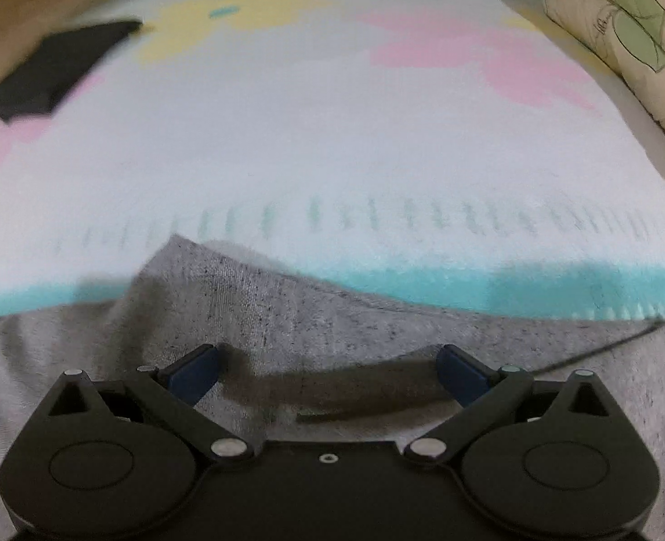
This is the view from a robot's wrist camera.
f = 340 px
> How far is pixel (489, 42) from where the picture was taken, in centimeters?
About 31.4 centimeters.
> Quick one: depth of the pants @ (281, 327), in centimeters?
It's roughly 15.3 centimeters from the lens.
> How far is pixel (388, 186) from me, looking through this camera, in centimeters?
Its depth is about 20.5 centimeters.
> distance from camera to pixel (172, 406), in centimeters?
Approximately 7.0 centimeters.
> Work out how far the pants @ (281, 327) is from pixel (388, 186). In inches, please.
About 4.3 inches, straight-line.
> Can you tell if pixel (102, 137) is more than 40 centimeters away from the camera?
no
